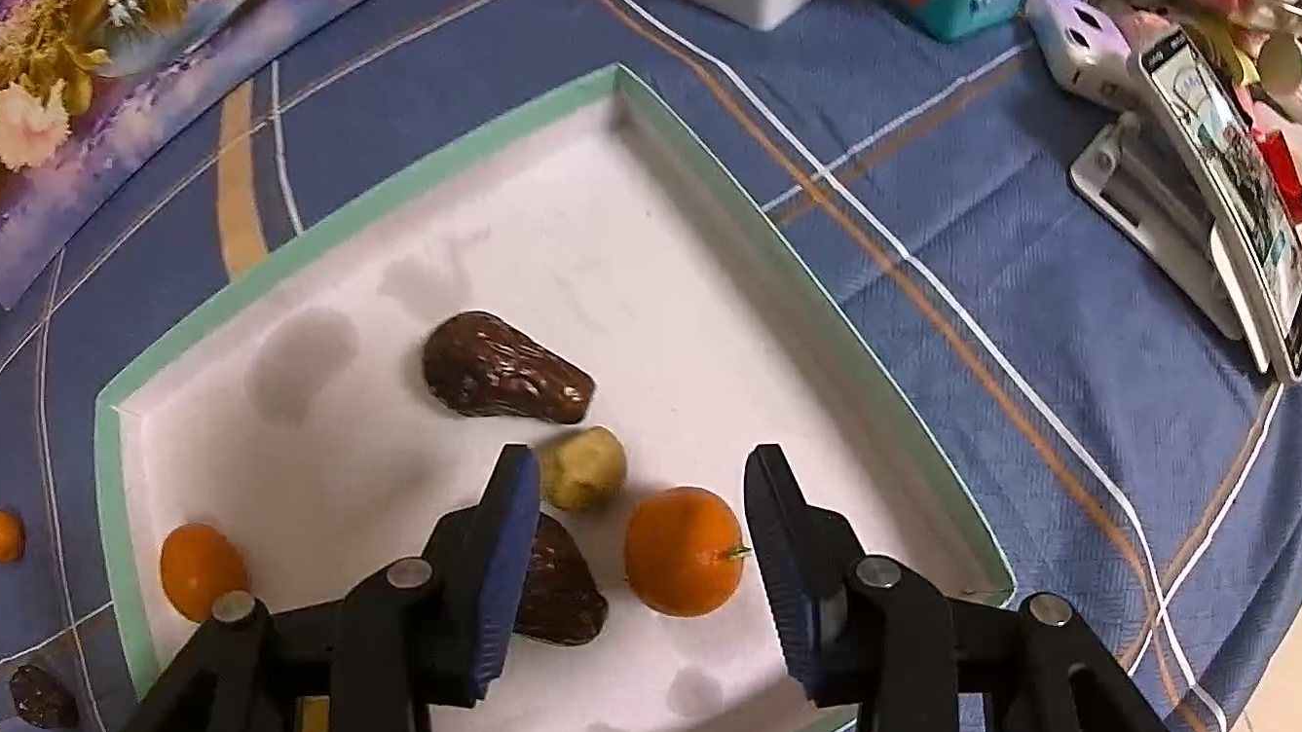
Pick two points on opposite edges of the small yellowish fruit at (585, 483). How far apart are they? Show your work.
Real size ~ 2.4 cm
Edge pixels: (579, 431), (589, 513)
Size in pixels = sqrt((589 - 579)**2 + (513 - 431)**2) = 83 px
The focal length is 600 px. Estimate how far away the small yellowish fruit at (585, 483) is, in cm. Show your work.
Distance from the camera = focal length * real size / size in pixels = 600 * 2.4 / 83 = 17.3 cm
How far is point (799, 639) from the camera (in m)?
0.071
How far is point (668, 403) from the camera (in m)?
0.189
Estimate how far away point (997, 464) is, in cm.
16.3
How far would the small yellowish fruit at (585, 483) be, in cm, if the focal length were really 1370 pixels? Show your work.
Distance from the camera = focal length * real size / size in pixels = 1370 * 2.4 / 83 = 39.6 cm
